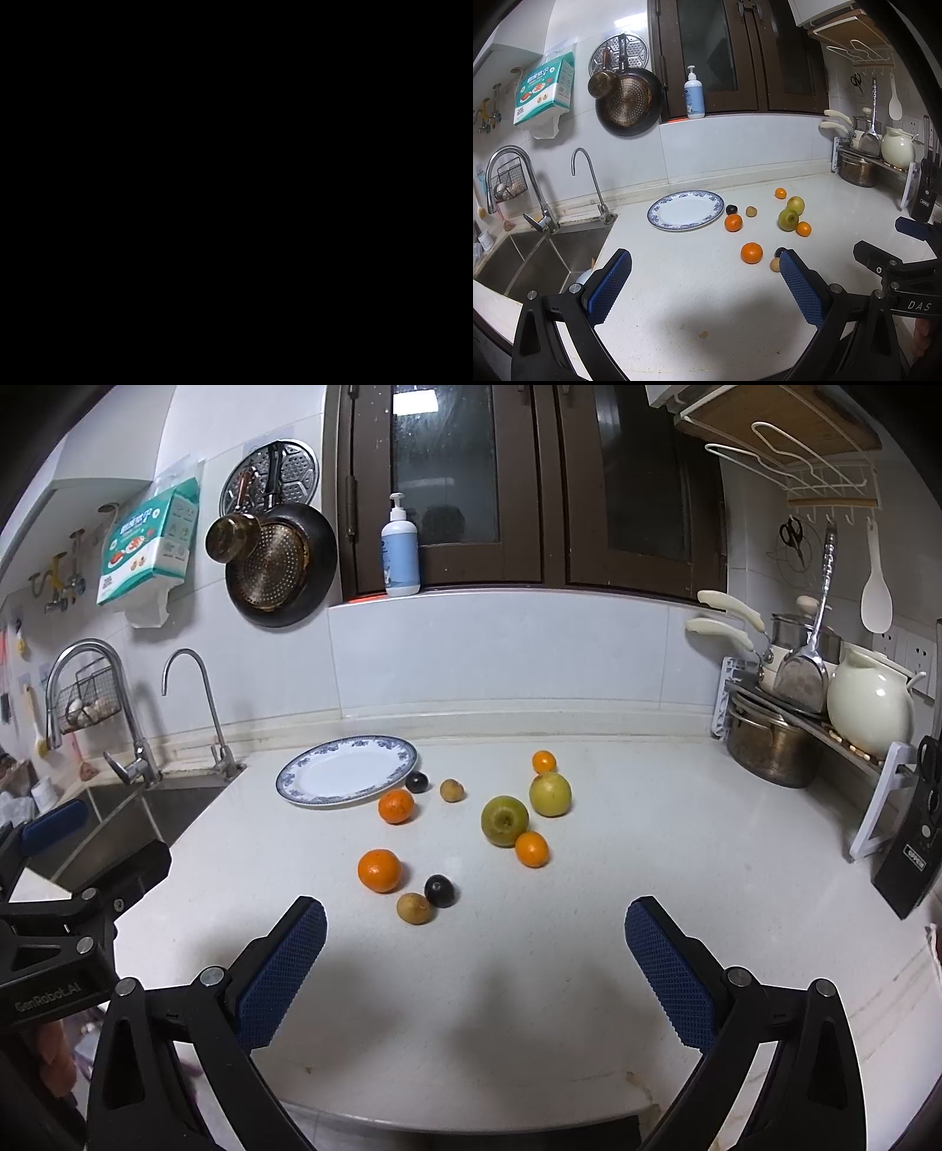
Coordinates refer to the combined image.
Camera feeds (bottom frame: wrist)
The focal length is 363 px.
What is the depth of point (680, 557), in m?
0.521
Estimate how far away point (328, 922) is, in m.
0.282
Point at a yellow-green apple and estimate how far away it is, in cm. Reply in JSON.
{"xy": [549, 794], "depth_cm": 39.3}
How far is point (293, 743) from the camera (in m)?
0.635
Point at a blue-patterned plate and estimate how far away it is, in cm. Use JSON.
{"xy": [348, 770], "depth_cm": 53.0}
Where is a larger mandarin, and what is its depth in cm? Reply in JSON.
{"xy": [380, 871], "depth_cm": 30.3}
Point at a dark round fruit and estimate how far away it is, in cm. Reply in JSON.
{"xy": [417, 782], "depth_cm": 46.2}
